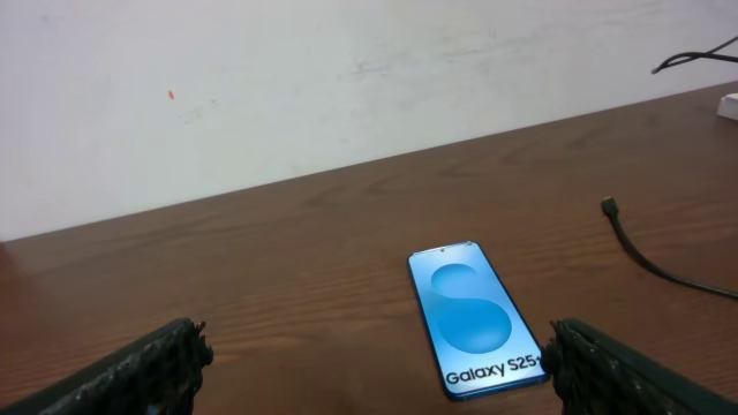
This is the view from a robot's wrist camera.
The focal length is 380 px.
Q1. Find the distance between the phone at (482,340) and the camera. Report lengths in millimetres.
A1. I'd say 276 mm.

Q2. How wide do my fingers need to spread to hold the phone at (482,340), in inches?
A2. Around 2.9 in across.

